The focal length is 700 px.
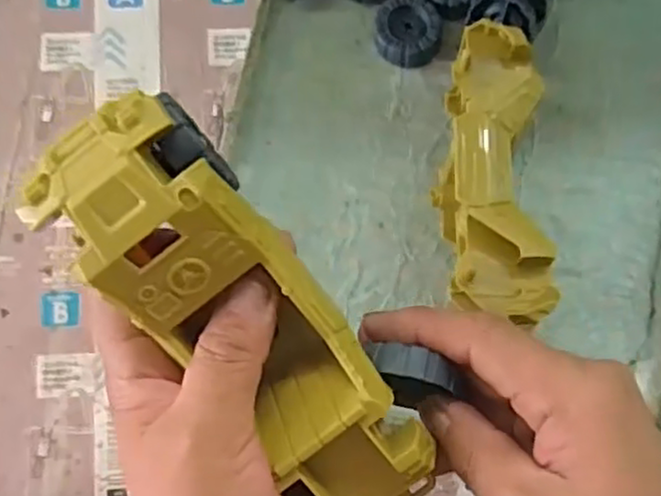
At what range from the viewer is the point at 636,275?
38.0 centimetres

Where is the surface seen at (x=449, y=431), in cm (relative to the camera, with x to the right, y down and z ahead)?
(4.6, 7.0, 25.2)

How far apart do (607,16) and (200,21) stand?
242 mm

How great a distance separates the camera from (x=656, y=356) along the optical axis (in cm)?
35.6

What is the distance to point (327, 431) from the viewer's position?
0.748ft

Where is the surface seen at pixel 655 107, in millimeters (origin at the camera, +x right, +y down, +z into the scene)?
(190, -79, 406)

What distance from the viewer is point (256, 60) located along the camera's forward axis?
423 millimetres

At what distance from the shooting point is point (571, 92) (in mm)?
418

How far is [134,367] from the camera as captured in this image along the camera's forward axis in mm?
252

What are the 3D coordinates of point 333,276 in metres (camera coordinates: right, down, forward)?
(0.004, 0.018, 0.393)

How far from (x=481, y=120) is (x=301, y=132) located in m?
0.111

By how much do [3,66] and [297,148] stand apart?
0.179m

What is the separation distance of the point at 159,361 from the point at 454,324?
4.17 inches

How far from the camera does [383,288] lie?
0.391 m

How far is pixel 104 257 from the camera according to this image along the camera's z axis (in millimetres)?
222

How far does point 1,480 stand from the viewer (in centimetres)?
37.7
